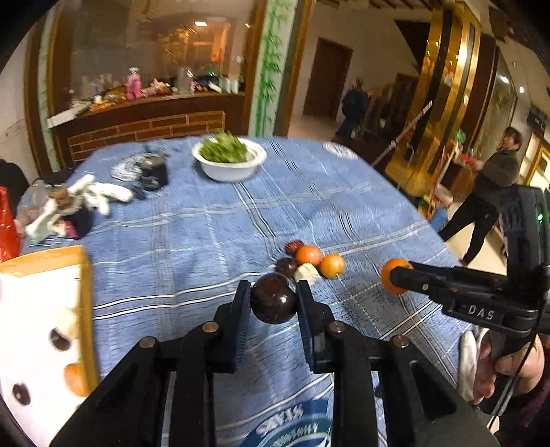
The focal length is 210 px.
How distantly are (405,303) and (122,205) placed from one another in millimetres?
491

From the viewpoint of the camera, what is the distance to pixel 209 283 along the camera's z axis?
23.5 cm

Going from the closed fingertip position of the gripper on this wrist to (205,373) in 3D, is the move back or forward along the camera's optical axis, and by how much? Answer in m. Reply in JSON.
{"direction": "back", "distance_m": 0.079}

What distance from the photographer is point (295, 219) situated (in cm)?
35.1

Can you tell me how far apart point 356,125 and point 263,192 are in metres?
3.186

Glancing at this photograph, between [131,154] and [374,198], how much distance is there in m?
0.628

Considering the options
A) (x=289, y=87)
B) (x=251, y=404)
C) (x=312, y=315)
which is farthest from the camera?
(x=289, y=87)

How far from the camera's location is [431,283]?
13.0 cm

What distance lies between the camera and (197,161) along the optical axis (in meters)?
0.440

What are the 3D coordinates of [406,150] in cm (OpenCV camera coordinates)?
(136.4, -83.4, 174.2)

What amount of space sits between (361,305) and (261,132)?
4.281ft

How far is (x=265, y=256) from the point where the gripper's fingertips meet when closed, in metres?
0.152

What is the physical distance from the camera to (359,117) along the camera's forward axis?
2.720 meters

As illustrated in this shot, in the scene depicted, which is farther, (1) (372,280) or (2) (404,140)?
(2) (404,140)

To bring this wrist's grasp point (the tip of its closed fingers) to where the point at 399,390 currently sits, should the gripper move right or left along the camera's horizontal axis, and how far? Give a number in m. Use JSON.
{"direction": "right", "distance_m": 0.038}

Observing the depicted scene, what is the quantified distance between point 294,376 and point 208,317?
0.107 metres

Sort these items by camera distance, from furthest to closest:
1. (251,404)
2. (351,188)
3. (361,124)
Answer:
(361,124), (351,188), (251,404)

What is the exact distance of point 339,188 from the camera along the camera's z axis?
1.487 ft

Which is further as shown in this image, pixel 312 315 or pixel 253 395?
pixel 253 395

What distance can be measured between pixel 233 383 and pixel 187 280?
131mm

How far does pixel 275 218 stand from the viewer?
13.68 inches

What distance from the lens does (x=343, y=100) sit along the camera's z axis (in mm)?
2668

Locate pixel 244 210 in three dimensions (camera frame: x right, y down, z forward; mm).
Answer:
(-49, -35, 349)

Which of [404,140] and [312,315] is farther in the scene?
[404,140]

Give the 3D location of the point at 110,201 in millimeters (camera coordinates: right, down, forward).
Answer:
(-303, -55, 304)

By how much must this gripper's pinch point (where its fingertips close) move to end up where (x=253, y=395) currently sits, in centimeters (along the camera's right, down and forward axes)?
(-1.8, 11.7, 2.1)

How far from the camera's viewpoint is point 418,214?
426mm
